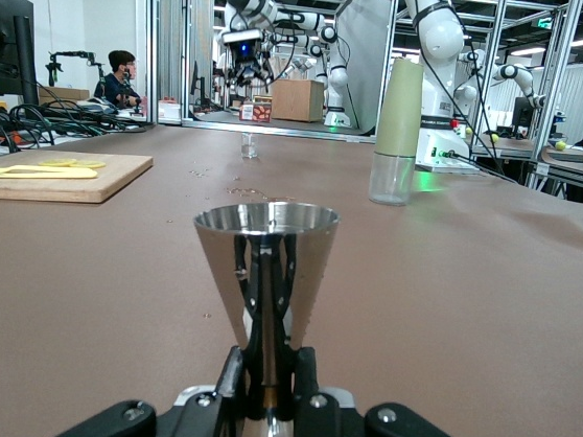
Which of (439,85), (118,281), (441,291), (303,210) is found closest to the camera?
(303,210)

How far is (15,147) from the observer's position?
90.2 centimetres

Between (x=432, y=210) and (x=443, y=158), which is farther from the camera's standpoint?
(x=443, y=158)

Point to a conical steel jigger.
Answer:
(264, 267)

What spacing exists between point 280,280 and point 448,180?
0.979 meters

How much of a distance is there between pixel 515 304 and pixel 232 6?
1.374 metres

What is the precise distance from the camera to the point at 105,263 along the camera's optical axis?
36.4cm

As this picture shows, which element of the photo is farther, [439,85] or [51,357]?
[439,85]

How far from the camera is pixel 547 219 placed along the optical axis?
2.238 ft

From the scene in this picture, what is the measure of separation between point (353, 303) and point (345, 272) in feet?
0.213

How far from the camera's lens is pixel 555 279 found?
41.8cm

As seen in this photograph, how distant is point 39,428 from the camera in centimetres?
18.5

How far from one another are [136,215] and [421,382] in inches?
15.63

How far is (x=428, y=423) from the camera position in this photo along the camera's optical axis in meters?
0.106

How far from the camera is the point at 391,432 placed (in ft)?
0.334

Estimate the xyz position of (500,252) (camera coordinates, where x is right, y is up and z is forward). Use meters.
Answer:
(0.258, -0.042, 0.493)

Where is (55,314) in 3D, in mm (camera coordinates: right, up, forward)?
(-162, -66, 278)

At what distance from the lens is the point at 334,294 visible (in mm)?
344
